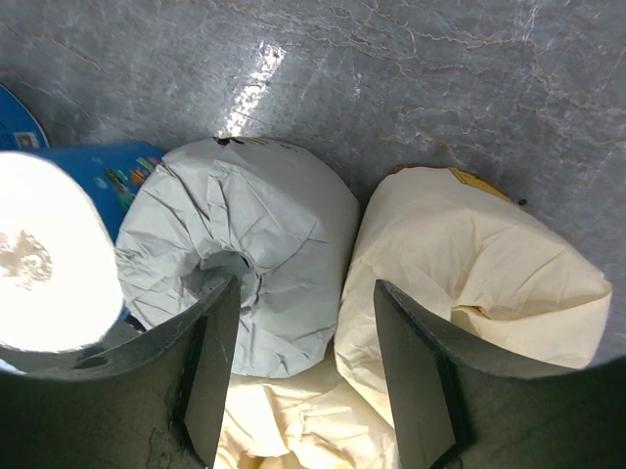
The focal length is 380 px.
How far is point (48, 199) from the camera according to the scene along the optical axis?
179 mm

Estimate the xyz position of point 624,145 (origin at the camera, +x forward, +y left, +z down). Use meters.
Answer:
(0.227, -0.188, -0.054)

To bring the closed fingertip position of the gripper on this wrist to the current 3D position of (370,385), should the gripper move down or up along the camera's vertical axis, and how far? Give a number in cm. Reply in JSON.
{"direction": "down", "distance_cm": 4.2}

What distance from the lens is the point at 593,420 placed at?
0.040 m

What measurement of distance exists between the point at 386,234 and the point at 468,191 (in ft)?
0.155

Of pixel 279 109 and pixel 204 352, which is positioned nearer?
pixel 204 352

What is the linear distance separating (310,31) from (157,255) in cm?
16.4

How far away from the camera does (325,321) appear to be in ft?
0.545

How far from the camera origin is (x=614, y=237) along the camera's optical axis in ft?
0.801

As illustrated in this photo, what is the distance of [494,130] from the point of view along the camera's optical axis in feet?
0.772

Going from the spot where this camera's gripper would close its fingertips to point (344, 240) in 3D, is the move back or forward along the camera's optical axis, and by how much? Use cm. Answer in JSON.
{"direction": "forward", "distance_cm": 2.7}

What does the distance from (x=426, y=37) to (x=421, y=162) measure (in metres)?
0.074

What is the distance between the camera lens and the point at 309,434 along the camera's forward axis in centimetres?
18.5

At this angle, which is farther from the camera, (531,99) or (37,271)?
(531,99)

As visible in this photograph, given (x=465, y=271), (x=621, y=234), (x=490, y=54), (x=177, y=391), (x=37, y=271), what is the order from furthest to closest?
(x=621, y=234) > (x=490, y=54) > (x=37, y=271) > (x=465, y=271) > (x=177, y=391)

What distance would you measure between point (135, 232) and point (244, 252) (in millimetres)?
50

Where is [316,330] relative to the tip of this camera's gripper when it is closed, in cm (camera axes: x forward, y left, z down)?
(1.8, -0.4, 2.1)

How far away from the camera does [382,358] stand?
0.133 m

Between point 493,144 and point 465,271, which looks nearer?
point 465,271

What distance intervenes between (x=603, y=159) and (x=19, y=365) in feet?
1.613

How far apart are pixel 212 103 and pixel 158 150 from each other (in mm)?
52

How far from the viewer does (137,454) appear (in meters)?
0.065

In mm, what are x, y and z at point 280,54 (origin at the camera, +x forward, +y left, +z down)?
(240, 20, -114)

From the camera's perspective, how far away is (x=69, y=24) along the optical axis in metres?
0.254

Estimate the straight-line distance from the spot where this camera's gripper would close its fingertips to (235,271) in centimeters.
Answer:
3.7

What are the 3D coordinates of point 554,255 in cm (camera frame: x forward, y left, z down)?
(14.2, -9.1, 0.8)

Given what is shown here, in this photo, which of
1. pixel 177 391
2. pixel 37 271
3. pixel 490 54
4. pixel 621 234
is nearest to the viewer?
pixel 177 391
